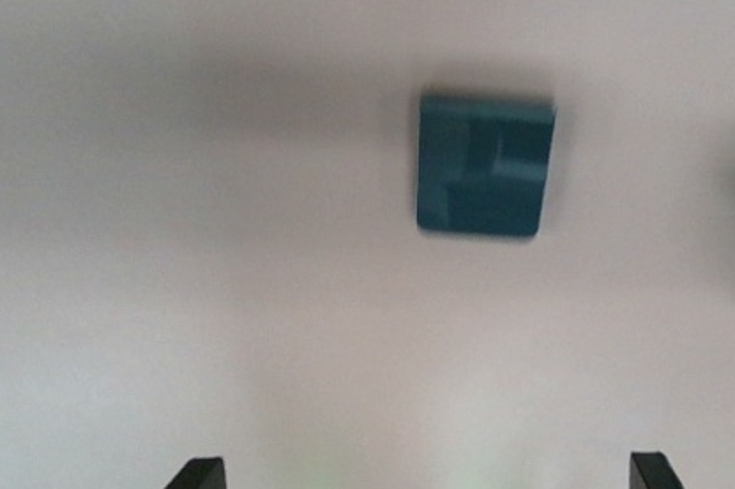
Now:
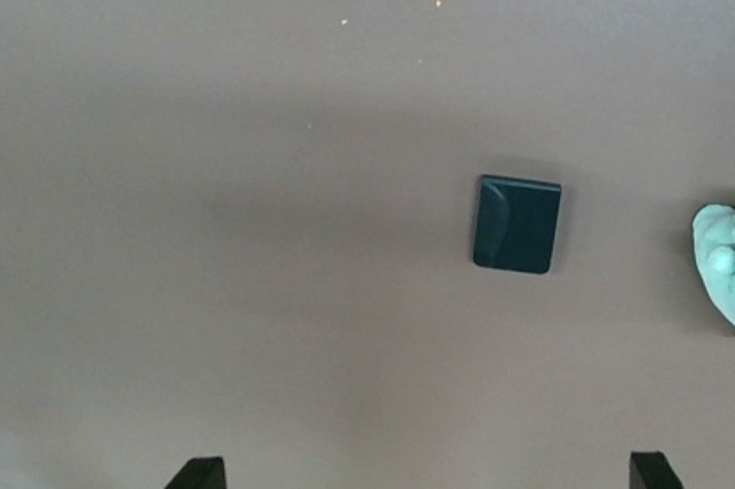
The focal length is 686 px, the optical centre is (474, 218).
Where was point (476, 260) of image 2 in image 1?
[421, 221]
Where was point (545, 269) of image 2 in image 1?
[531, 230]
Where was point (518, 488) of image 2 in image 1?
[503, 476]
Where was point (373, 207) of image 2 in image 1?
[250, 147]
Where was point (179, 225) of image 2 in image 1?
out of view
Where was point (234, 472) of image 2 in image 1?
[133, 473]
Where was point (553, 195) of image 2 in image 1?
[542, 127]
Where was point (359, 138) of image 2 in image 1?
[205, 37]
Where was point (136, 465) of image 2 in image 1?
[5, 471]
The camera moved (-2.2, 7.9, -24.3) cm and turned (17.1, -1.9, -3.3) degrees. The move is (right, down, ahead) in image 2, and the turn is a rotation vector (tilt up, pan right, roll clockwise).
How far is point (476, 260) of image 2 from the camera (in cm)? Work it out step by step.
In image 1: (421, 221)
Lens distortion: small
With the camera's turn undone = (421, 221) rotated by (-17.1, 1.9, 3.3) degrees = (436, 429)
Shift in y = 429 - 260 = 169 px
Pixels from centre = 429 - 218 = 211 px
Depth = (focal length · move down - pixels from centre · move ahead) / shift = (686 · 7.9 - 211 · (-24.3)) / 169 = (5419.4 - (-5127.3)) / 169 = 10546.7 / 169 = 62.4 cm
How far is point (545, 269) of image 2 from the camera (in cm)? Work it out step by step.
In image 1: (531, 230)
Lens distortion: small
With the camera's turn undone = (531, 230) rotated by (-17.1, 1.9, 3.3) degrees = (551, 447)
Shift in y = 447 - 269 = 178 px
Pixels from centre = 447 - 218 = 229 px
Depth = (focal length · move down - pixels from centre · move ahead) / shift = (686 · 7.9 - 229 · (-24.3)) / 178 = (5419.4 - (-5564.7)) / 178 = 10984.1 / 178 = 61.7 cm
